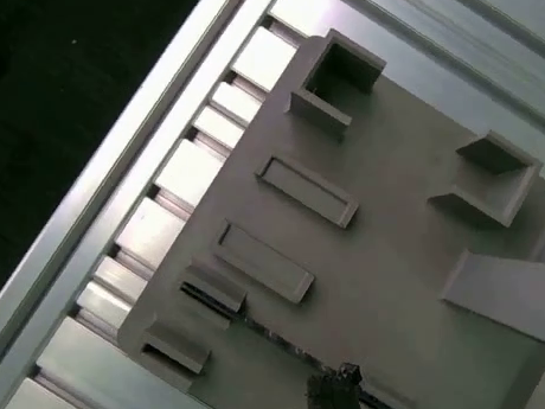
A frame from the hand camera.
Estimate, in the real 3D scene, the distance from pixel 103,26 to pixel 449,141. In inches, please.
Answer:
40.1 inches or so.
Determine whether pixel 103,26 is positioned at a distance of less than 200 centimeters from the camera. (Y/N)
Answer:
Y
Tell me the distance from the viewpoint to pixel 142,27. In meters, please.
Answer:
The depth is 1.077 meters.
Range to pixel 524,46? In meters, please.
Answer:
That's 0.272 meters.
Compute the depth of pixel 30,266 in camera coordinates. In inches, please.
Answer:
Close to 10.5 inches.
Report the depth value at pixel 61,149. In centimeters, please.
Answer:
106.8 centimeters.
